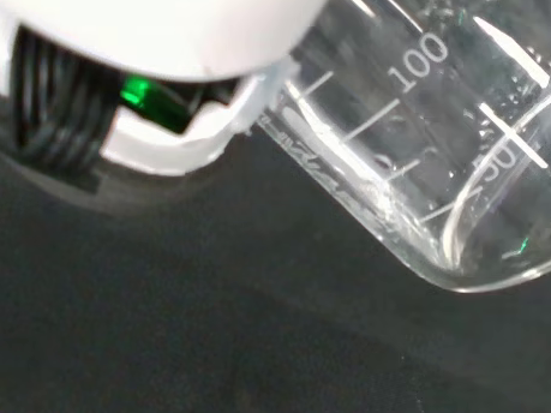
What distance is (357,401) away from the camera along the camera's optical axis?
0.247 metres

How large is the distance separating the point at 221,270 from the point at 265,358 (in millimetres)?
34

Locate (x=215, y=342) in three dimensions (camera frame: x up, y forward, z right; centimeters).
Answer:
(-4.6, 24.4, -2.0)

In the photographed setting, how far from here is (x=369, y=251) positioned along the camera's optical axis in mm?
266

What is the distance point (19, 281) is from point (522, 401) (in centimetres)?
17.8

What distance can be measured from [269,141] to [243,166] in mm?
15

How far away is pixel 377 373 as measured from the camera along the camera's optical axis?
0.252 m

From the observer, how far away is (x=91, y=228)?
0.815 feet

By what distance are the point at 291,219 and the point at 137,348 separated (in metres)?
0.070

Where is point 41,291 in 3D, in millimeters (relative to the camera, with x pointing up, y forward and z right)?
(-27, 238, -75)

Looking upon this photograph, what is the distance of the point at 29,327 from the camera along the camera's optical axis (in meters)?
0.234

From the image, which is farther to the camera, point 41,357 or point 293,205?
point 293,205

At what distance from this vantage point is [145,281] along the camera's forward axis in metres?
0.246

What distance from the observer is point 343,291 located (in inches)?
10.20

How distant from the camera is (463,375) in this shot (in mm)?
258

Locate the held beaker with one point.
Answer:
(471, 142)
